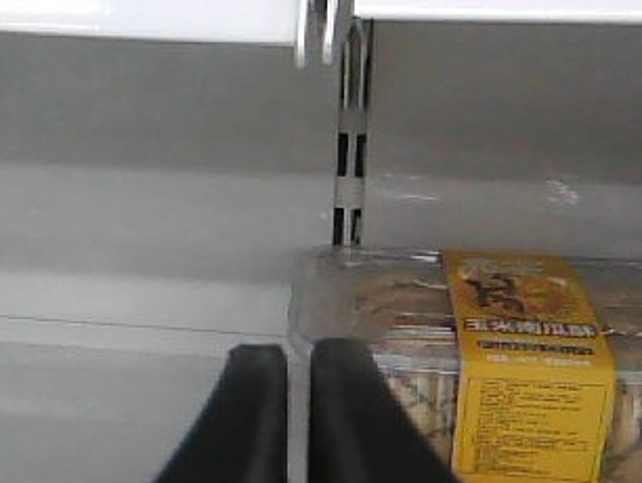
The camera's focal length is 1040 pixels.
The camera sees the spot at (410, 282) at a depth of 59 cm.
From where the picture was taken, the spot at (1, 183) is about 66 cm away.
Seen from the camera, of the spot at (242, 475) and the spot at (420, 204) the further one is the spot at (420, 204).
In the real scene, the spot at (147, 15) and the spot at (292, 185) are separated by 38 cm, point to point.
Given the spot at (147, 15) and the spot at (292, 185), the farther one from the lens is the spot at (292, 185).
From the lens, the spot at (80, 255) is about 68 cm away.
